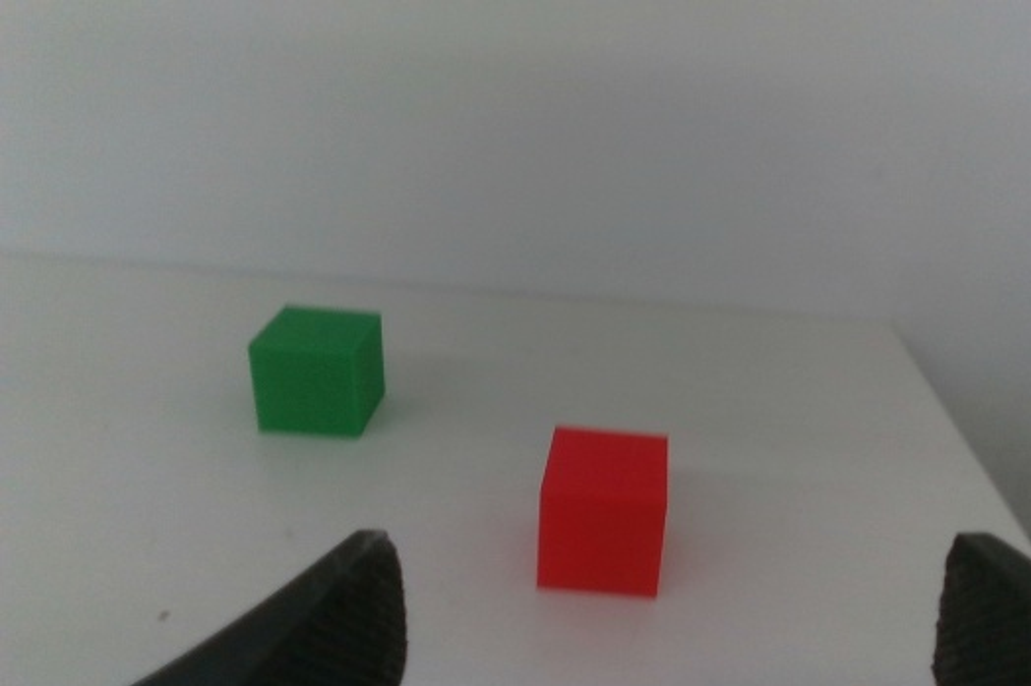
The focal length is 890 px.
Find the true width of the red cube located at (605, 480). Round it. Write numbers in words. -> Five centimetres
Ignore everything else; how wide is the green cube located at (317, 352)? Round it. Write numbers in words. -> Seven centimetres
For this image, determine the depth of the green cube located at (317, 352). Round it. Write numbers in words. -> Forty-four centimetres
